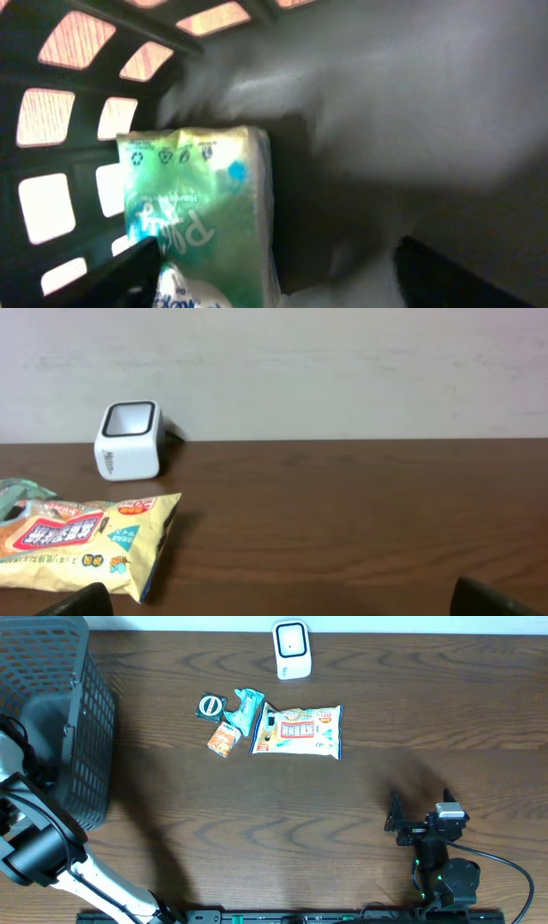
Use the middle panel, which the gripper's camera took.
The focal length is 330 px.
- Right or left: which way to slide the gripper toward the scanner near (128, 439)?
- Looks like left.
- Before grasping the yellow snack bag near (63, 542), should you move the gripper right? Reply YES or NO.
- NO.
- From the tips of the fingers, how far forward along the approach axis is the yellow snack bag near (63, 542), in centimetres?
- That'd be 19 cm.
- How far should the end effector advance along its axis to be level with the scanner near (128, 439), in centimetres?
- 38 cm in the pointing direction.
